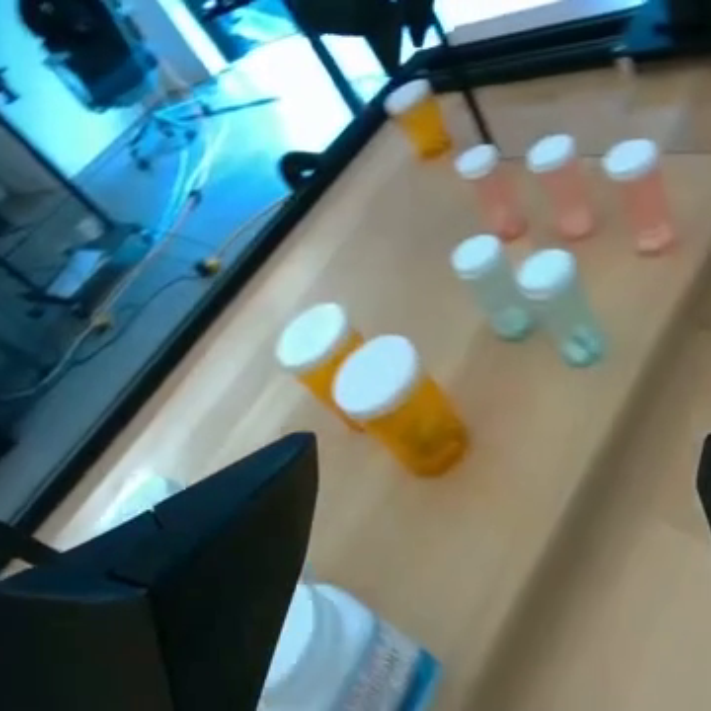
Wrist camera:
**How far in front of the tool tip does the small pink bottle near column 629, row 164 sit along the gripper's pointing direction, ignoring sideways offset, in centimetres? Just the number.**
24.4

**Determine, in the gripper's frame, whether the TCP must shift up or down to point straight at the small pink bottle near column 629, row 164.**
up

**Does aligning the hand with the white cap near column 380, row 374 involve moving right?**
no

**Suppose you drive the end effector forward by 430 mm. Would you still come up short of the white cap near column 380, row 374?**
no

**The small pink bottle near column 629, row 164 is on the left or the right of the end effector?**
right

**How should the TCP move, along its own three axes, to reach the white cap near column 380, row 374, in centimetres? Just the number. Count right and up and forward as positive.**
[-4.0, -5.1, 18.0]

